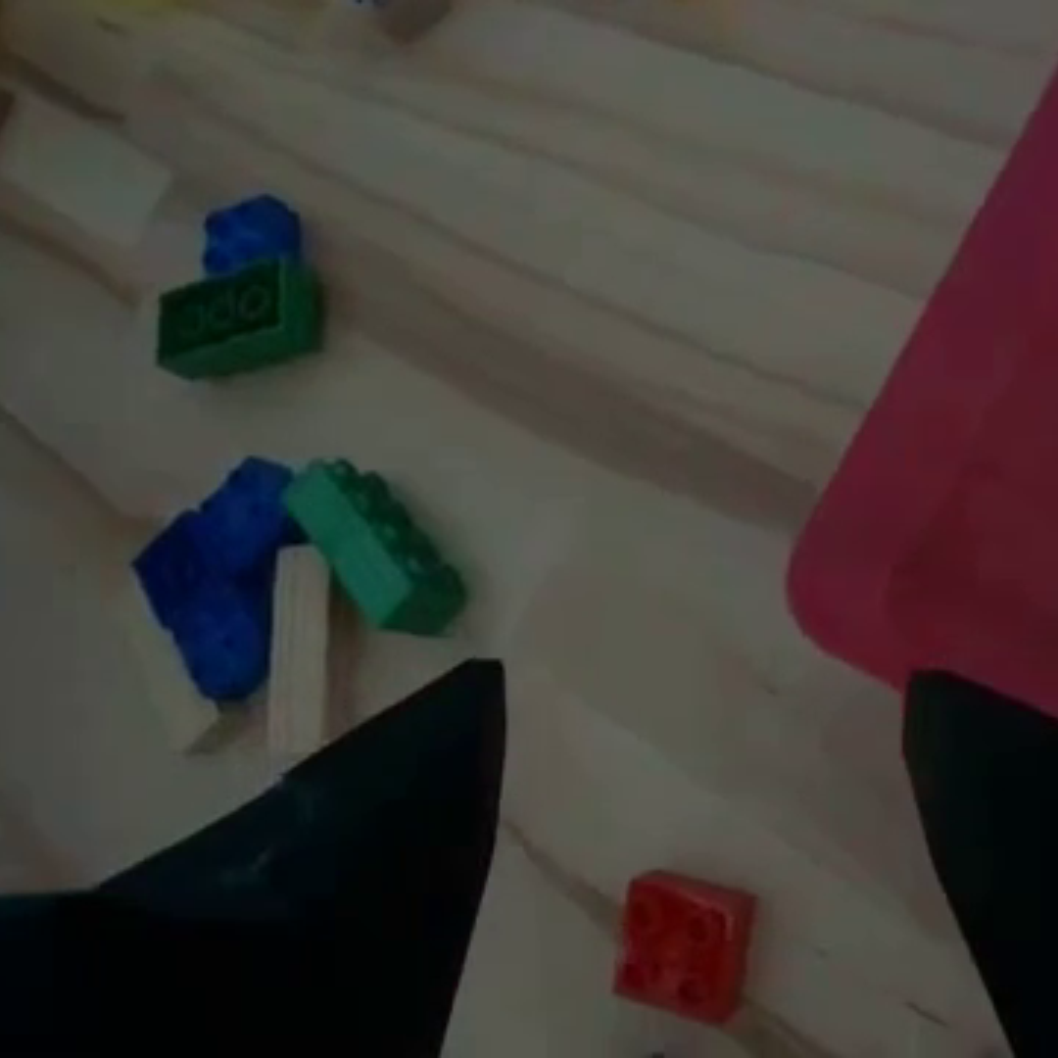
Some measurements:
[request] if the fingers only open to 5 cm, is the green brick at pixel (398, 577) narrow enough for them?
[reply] yes
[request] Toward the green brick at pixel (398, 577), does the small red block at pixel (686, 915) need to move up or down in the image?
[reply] up
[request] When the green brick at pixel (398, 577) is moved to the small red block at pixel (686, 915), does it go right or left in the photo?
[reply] right
